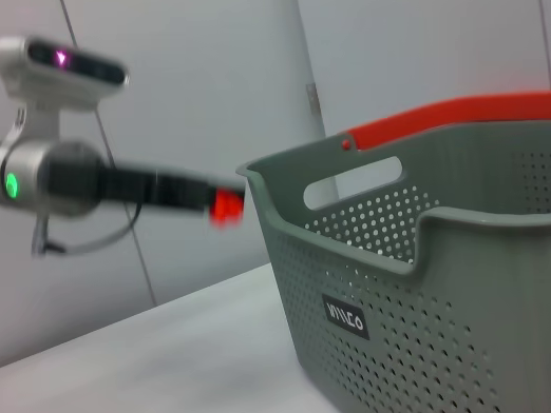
Point column 486, row 150 and point column 34, row 101: which one is nearer to the camera?
(A) point column 34, row 101
(B) point column 486, row 150
Answer:
A
What is the distance between the camera and the red block near column 226, row 205?
(A) 514 millimetres
(B) 236 millimetres
Answer:
A
Tell me whether point column 532, row 258 is closer to the camera than point column 99, row 336.
(A) Yes
(B) No
Answer:
A
Point column 274, row 112 is how far from the camera?
(A) 3830 millimetres
(B) 1471 millimetres
(C) 911 millimetres
(D) 2373 millimetres
Answer:
C
Give the depth of point column 185, row 280 relative to the camera.
(A) 451 millimetres
(B) 911 millimetres
Answer:
B
Depth to point column 476, row 326, please.
(A) 119 millimetres
(B) 194 millimetres
(C) 317 millimetres
Answer:
C
